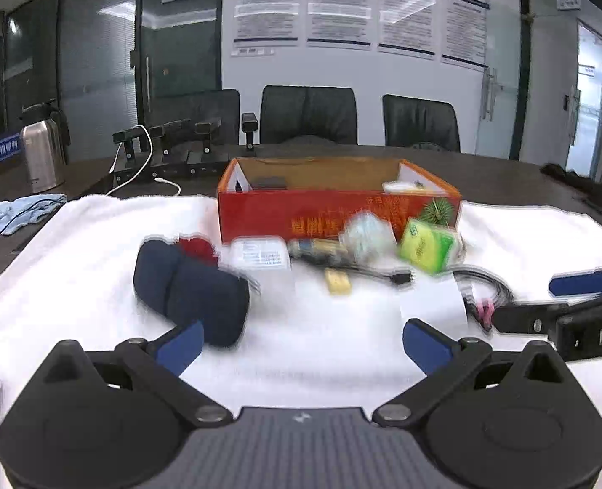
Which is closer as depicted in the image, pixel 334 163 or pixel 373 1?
pixel 334 163

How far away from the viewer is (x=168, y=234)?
413 mm

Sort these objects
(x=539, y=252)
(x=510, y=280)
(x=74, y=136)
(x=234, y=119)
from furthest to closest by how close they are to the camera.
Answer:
1. (x=74, y=136)
2. (x=234, y=119)
3. (x=539, y=252)
4. (x=510, y=280)

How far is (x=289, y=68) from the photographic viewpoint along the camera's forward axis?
2.538 m

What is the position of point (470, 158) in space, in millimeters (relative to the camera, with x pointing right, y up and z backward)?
(614, 314, -998)

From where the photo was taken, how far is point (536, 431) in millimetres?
42

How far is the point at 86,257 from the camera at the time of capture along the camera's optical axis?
0.355 m

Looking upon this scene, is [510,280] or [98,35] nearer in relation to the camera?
[510,280]

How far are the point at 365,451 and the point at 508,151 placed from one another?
383.6 centimetres

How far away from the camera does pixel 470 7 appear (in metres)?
2.152

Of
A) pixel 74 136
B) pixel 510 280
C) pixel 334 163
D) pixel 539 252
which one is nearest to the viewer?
pixel 510 280

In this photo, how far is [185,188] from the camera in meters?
0.611

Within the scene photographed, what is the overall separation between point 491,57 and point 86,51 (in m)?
4.219

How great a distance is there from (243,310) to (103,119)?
3415 millimetres

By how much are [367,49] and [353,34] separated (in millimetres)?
191

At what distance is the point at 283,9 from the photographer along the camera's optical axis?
7.390 ft

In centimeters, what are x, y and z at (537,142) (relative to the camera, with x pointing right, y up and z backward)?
(278.9, 120.7, -280.5)

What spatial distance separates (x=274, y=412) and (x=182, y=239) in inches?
10.48

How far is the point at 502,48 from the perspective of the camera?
2.341m

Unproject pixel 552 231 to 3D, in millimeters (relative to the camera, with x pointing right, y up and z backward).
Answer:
(473, 25, -453)

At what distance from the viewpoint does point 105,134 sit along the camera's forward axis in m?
2.709

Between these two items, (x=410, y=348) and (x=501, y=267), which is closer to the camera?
(x=410, y=348)

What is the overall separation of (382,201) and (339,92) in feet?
4.125
